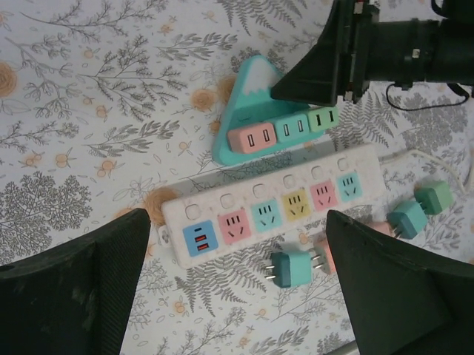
I need to move sideways to line up with the white power strip at x=274, y=208, and the move is 1.8 inches right.
The off-center distance of the green plug at x=324, y=119 from the gripper centerline is 3.9 inches right.
The arm's lateral step to align the jaws with the teal mountain-shaped socket at x=251, y=92 is 0.6 inches right.
The gap from the gripper tips to the teal plug at x=292, y=128 is around 7.6 inches.
The side of the gripper that the pink plug at x=252, y=137 is on is the right.
